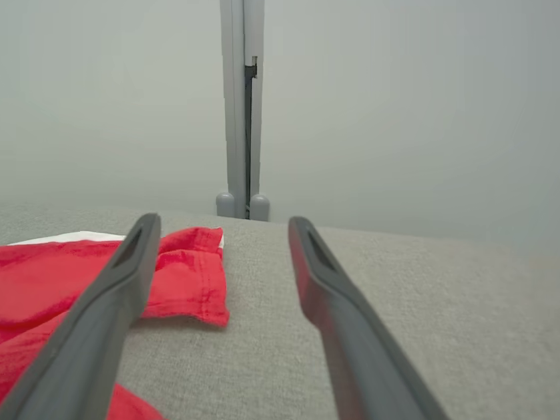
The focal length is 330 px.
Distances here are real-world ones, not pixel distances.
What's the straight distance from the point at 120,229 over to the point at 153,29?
14.6in

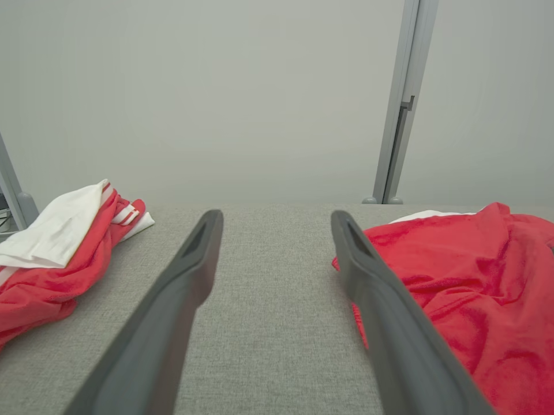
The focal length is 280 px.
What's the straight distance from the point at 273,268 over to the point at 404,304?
9.6in

